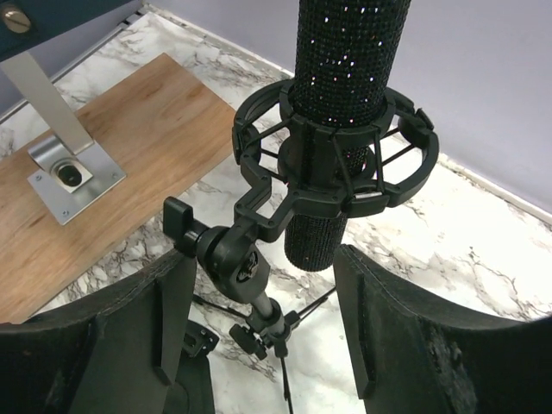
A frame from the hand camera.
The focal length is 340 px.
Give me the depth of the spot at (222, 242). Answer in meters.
0.119
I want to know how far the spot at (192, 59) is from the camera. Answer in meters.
0.547
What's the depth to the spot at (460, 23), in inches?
12.3
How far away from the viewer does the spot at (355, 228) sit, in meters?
0.407
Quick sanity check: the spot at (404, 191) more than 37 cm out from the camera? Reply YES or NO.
NO.
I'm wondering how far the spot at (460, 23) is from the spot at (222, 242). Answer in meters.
0.328
